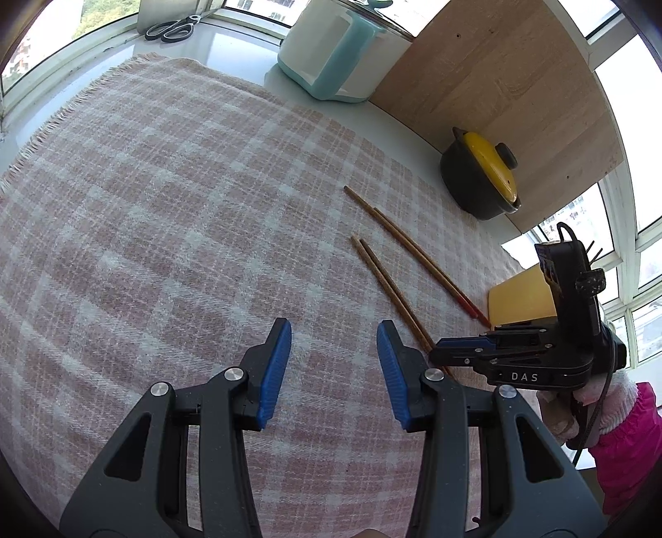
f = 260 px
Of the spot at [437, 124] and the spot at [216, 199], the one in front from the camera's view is the spot at [216, 199].
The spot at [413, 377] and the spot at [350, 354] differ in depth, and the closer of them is the spot at [413, 377].
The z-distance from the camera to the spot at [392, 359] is 3.4 in.
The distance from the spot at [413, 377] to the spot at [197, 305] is 5.2 in.
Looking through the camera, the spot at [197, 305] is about 5.7 in away.
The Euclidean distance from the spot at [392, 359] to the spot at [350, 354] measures 4.1 in.
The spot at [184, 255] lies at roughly 5.9 in from the camera.
